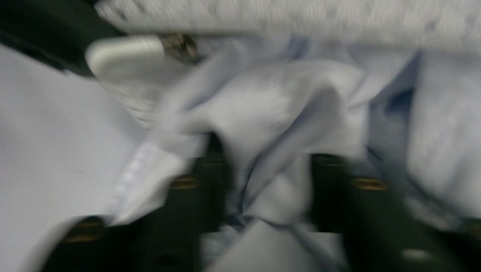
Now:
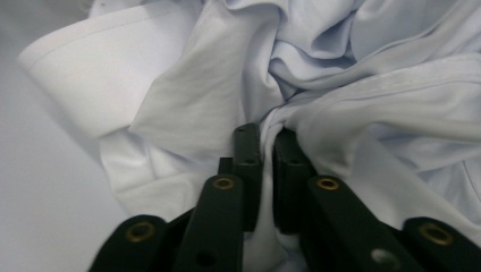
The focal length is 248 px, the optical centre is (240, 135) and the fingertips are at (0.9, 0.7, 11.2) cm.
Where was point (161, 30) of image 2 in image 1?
[173, 156]
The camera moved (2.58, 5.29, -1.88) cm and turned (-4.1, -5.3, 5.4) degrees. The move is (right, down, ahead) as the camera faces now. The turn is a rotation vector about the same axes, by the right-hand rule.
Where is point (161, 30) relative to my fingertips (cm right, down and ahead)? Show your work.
Match in image 1: (173, 156)
Lens distortion: small
Corrected for the turn = (173, 156) rotated by (4.1, 5.3, -5.4) degrees = (199, 143)
Shift in y = 143 - 30 = 113 px
Pixels from centre = 143 - 135 = 8 px
Depth = (focal length · move down - pixels from centre · move ahead) / shift = (248 · 5.29 - 8 · (-1.88)) / 113 = (1311.92 - (-15.04)) / 113 = 1326.96 / 113 = 11.7 cm
Right of the camera = (x - centre x) · depth / focal length = (161 - 240) · 11.7 / 248 = -3.7 cm
Down from the camera = (y - centre y) · depth / focal length = (30 - 135) · 11.7 / 248 = -5.0 cm
From the fingertips = (right, down, depth) - fingertips = (-3.7, -5.0, 11.7) - (0.9, 0.7, 11.2) = (-4.6, -5.7, 0.5) cm
Would the fingertips close on that exact spot? no
